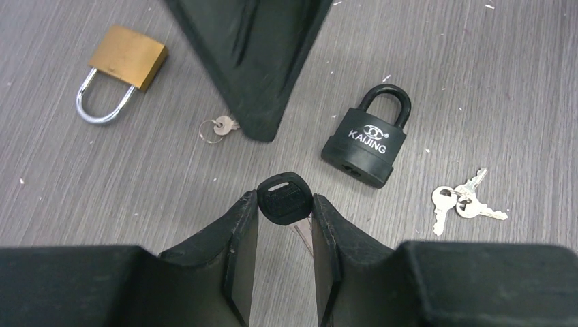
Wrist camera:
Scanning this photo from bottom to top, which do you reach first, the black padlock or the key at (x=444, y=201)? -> the key
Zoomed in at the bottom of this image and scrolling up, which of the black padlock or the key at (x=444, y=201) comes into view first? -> the key
